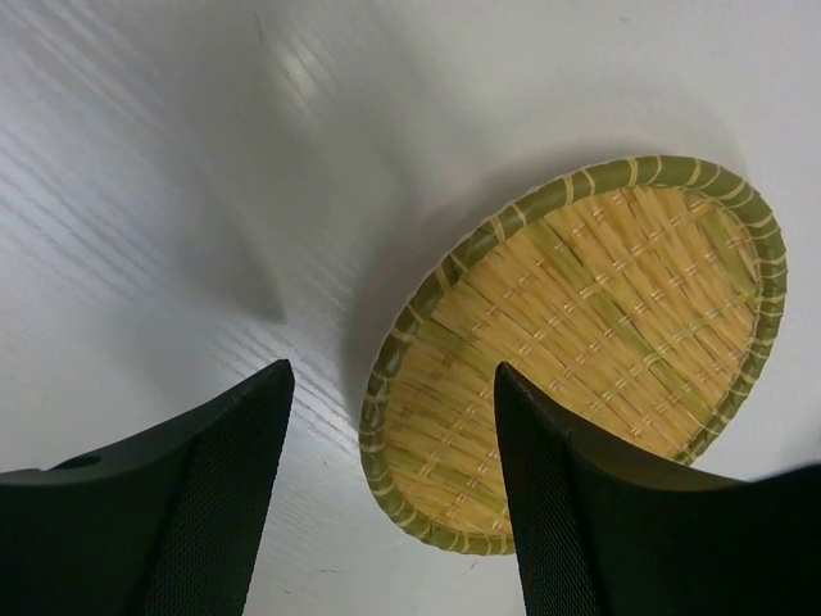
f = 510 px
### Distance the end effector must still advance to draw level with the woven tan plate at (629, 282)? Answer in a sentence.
Along the gripper's pointing direction, the woven tan plate at (629, 282) lies ahead of the fingertips by 4.4 cm.

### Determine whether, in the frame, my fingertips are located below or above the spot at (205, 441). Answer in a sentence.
The fingertips appear above the spot at (205, 441) in the frame.

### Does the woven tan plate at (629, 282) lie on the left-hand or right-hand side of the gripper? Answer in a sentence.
The lateral correction needed for the woven tan plate at (629, 282) is to the right.

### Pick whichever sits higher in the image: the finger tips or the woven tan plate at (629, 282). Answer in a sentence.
In the image, the woven tan plate at (629, 282) appears higher than the finger tips.

